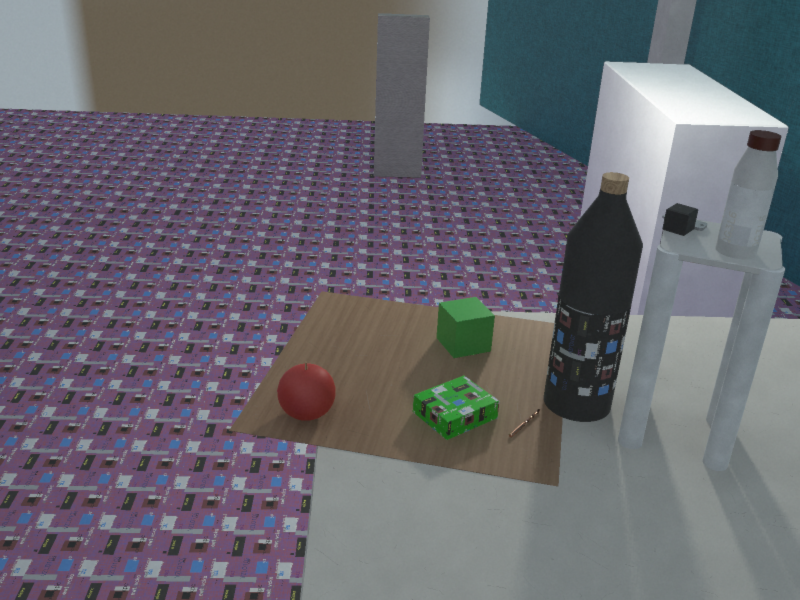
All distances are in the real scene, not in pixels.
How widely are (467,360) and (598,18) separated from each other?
392.5cm

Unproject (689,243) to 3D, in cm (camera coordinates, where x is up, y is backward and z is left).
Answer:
(6.2, -89.3, -31.8)

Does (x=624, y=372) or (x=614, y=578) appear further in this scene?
(x=624, y=372)

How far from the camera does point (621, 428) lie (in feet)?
3.25

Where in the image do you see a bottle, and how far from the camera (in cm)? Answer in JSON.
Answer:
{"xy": [749, 197], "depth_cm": 83.1}

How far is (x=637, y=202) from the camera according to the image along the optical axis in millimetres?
2319

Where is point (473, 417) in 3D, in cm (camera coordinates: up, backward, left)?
(-14.4, -100.0, -9.0)

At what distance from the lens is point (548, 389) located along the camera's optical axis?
1.05 m

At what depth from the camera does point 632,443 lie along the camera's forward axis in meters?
0.98

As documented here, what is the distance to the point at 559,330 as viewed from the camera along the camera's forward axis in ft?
3.29

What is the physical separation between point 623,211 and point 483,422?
12.14 inches

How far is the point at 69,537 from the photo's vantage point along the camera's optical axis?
203.9 centimetres

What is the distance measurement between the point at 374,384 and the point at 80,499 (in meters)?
1.41

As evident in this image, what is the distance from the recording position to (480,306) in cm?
116.9

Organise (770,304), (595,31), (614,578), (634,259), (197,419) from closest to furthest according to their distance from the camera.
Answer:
1. (614,578)
2. (770,304)
3. (634,259)
4. (197,419)
5. (595,31)

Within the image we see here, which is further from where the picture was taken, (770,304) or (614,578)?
(770,304)

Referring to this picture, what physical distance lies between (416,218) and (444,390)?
302.3 centimetres

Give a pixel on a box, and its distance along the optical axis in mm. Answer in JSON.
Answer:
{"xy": [455, 407], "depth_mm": 1001}

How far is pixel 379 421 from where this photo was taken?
101.5cm
